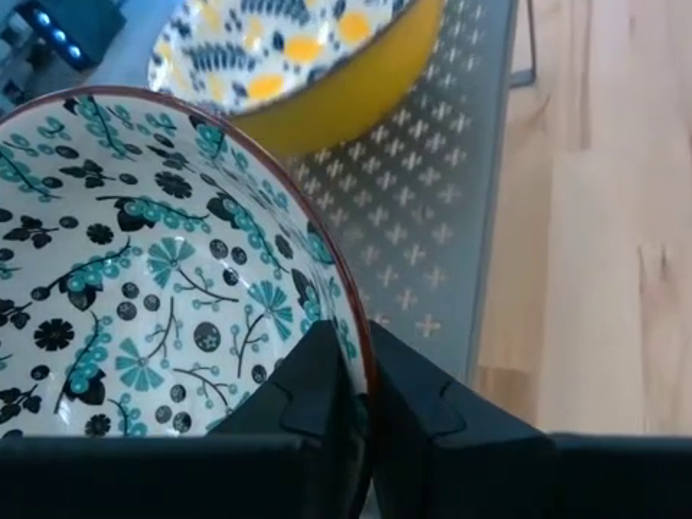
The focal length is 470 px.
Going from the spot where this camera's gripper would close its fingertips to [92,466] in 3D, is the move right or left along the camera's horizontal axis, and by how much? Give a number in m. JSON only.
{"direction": "left", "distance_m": 0.019}

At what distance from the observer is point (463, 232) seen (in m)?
0.152

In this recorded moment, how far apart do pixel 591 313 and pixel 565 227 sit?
0.056 metres

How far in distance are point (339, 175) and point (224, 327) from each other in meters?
0.081

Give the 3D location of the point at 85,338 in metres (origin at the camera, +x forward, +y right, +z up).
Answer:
(0.135, -0.079, -0.024)

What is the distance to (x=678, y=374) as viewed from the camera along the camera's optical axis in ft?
0.753

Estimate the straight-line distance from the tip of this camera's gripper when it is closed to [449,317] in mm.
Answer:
42

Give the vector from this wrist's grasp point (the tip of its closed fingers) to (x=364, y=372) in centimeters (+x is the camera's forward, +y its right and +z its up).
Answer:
(-2.6, 0.3, 0.0)

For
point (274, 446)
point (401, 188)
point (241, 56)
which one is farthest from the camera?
point (241, 56)

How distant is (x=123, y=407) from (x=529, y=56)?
1.185 feet

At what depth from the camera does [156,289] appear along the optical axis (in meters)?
0.139

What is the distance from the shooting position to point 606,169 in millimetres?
297

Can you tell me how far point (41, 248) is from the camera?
0.132m

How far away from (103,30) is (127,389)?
11.517 feet

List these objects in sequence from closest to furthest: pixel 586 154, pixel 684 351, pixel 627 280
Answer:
pixel 684 351, pixel 627 280, pixel 586 154

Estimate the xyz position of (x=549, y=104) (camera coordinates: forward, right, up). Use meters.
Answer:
(0.337, 0.140, 0.107)

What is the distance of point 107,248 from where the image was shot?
13.8 centimetres

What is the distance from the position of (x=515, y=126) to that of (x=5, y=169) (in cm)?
31.3

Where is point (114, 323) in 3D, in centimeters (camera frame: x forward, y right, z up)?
(13.7, -7.1, -2.0)

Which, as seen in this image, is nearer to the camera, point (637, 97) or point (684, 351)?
point (684, 351)

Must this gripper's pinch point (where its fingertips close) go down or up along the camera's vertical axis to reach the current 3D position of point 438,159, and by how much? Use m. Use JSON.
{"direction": "up", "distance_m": 0.056}

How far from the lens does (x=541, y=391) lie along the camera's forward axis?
0.807 feet

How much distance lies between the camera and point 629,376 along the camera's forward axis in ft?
0.773

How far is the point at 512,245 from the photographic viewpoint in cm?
29.3

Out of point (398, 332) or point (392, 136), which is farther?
point (392, 136)

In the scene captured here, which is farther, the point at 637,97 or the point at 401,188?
the point at 637,97

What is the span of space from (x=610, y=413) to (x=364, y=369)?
0.198 m
